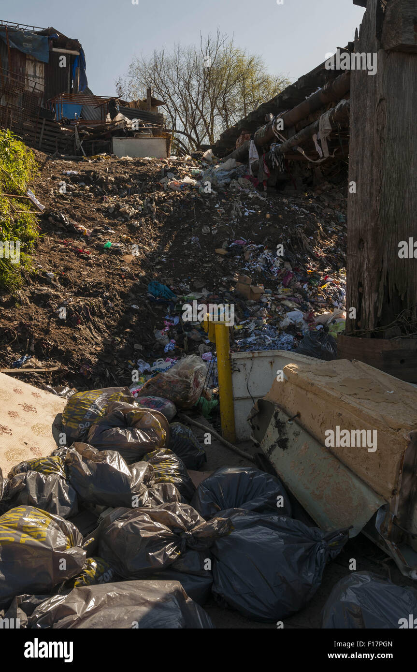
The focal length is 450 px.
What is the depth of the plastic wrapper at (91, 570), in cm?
208.2
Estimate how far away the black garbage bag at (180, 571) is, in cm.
214.6
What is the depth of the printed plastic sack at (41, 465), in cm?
275.8
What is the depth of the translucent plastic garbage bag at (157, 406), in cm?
416.0
